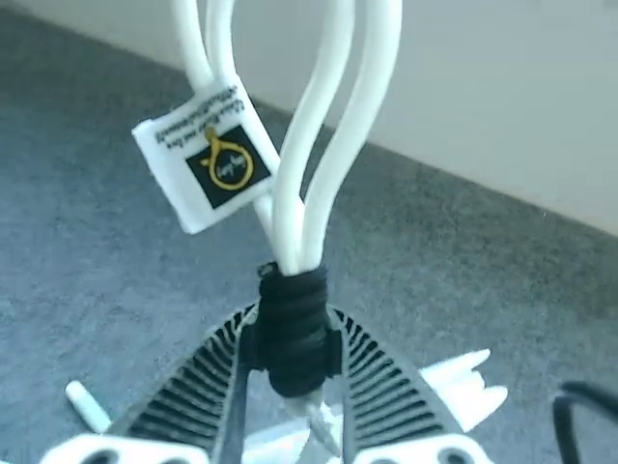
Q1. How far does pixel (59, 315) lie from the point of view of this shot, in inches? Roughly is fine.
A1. 14 in

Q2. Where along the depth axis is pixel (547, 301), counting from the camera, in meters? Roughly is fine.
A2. 0.42 m

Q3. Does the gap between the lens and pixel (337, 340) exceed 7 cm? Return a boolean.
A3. true

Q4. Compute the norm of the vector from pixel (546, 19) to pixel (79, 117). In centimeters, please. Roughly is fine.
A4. 46 cm

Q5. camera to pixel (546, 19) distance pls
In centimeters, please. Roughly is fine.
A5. 35 cm

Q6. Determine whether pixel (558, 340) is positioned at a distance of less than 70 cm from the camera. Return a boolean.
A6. true

